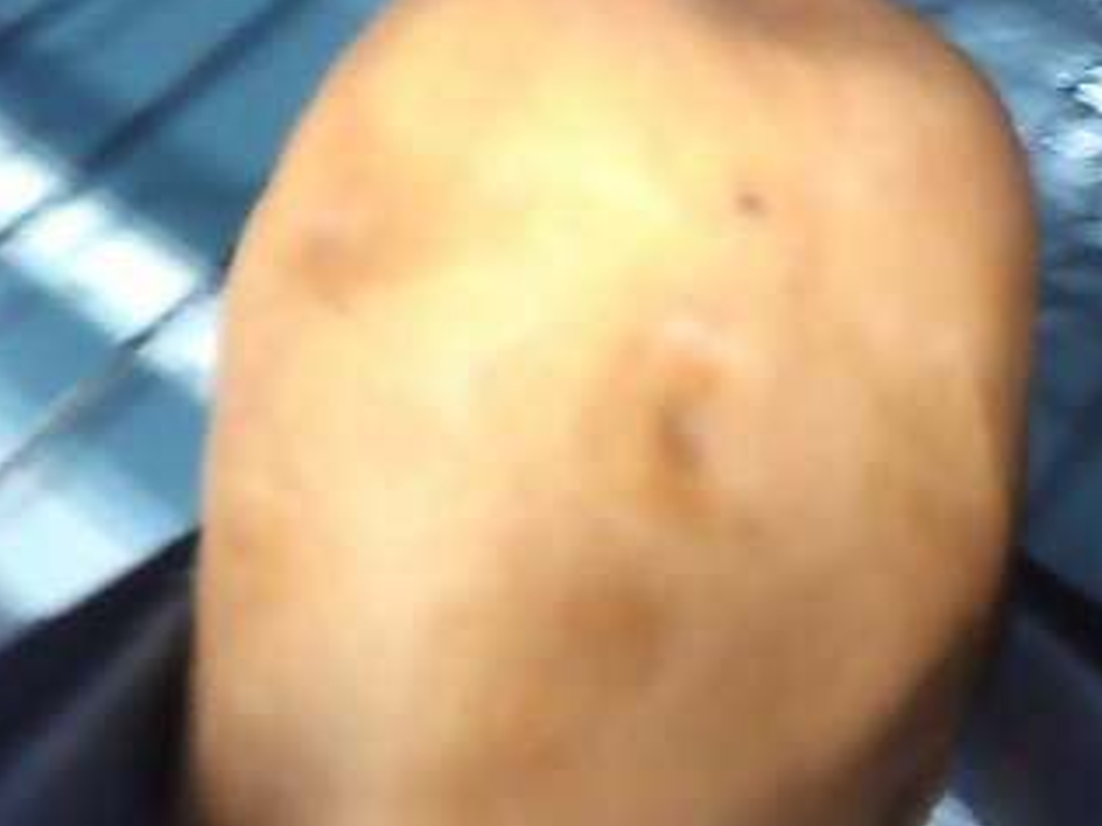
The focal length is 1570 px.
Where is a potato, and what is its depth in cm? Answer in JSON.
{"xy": [617, 449], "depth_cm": 9.0}
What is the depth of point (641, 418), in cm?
9.0
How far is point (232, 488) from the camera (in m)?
0.10
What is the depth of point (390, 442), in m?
0.09
